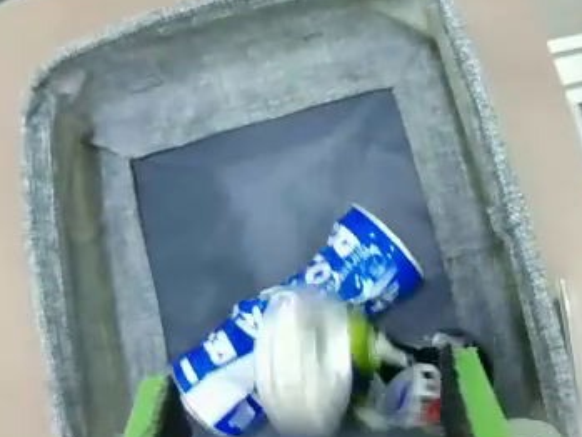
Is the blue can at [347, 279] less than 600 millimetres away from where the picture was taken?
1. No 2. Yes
2
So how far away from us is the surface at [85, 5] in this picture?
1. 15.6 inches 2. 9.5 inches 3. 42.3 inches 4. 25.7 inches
1
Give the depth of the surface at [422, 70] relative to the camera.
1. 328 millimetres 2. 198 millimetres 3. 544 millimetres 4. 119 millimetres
1
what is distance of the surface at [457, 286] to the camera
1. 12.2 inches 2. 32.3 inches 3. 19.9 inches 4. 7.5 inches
1
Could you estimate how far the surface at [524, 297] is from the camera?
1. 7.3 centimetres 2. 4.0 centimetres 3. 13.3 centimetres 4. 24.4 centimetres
4
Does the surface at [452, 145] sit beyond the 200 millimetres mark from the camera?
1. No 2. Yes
2
